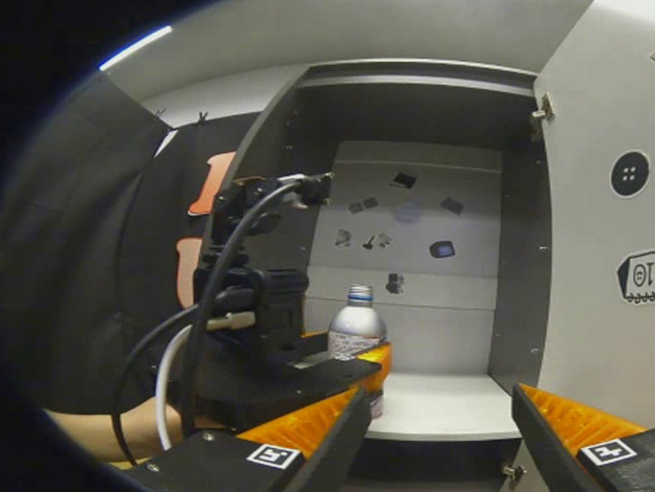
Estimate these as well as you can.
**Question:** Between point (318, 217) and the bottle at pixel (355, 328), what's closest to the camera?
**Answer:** The bottle at pixel (355, 328).

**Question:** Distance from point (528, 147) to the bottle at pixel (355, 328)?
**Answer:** 0.419 meters.

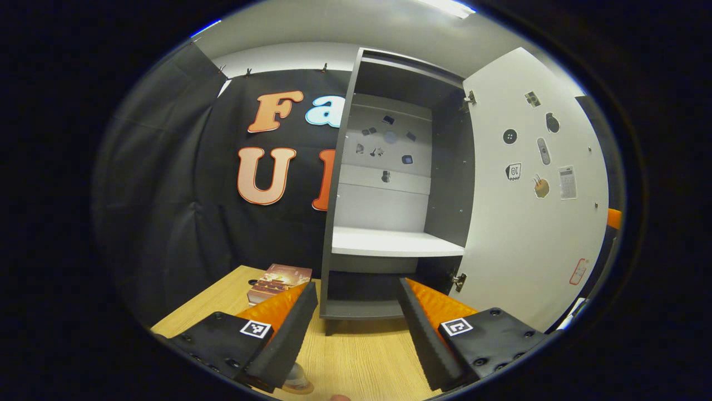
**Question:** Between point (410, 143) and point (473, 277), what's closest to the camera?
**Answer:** Point (473, 277).

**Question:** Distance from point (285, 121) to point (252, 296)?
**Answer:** 0.906 meters.

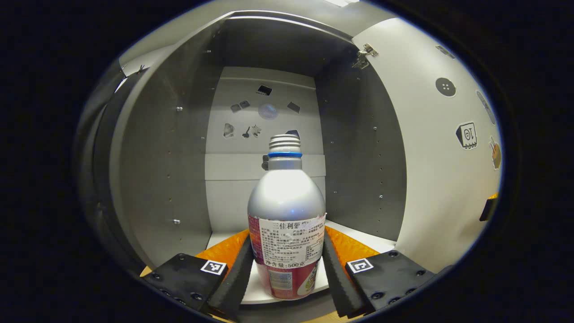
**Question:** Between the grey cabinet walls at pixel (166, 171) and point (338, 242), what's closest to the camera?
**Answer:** Point (338, 242).

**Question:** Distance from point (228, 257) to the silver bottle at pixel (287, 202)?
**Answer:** 0.068 meters.

